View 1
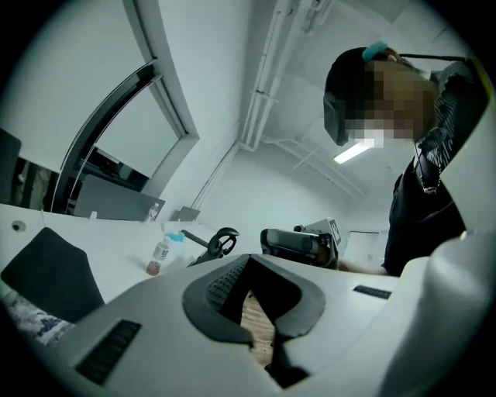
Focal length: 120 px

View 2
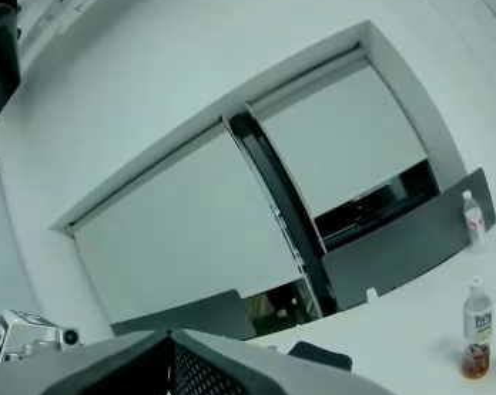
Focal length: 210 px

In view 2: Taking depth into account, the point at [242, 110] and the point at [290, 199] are 51 cm apart.
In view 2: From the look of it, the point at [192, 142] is 107 cm from the camera.
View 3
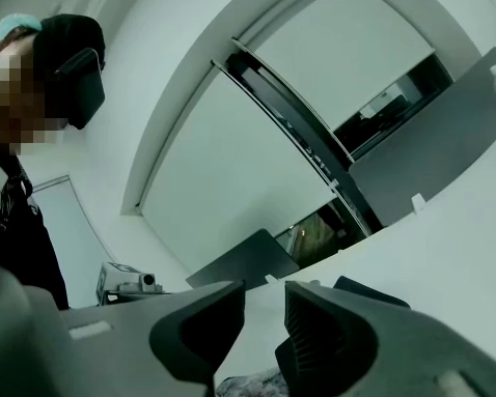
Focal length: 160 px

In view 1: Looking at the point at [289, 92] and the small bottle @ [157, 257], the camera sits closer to the small bottle @ [157, 257].
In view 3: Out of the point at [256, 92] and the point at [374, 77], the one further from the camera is the point at [256, 92].
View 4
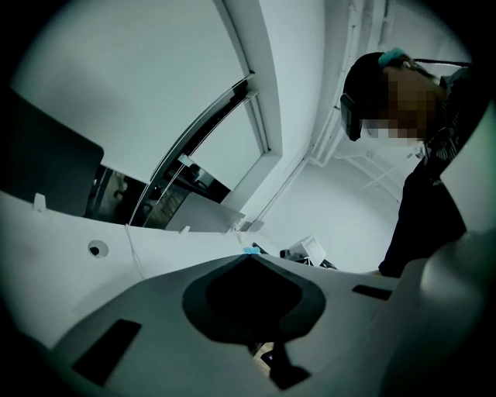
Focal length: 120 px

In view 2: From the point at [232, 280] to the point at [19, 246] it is 125 cm.
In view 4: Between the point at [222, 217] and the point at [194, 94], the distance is 75 cm.
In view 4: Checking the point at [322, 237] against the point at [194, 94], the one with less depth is the point at [194, 94].
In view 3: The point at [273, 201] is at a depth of 71 cm.
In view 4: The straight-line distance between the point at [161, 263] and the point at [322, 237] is 248 cm.
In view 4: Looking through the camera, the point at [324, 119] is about 138 cm away.
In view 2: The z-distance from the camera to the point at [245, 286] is 99 cm.
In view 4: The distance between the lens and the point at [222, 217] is 83 cm.
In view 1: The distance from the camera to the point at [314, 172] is 284 cm.
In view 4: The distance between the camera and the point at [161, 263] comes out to 34 cm.
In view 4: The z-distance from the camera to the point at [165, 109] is 35 cm.
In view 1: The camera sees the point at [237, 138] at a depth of 236 cm.
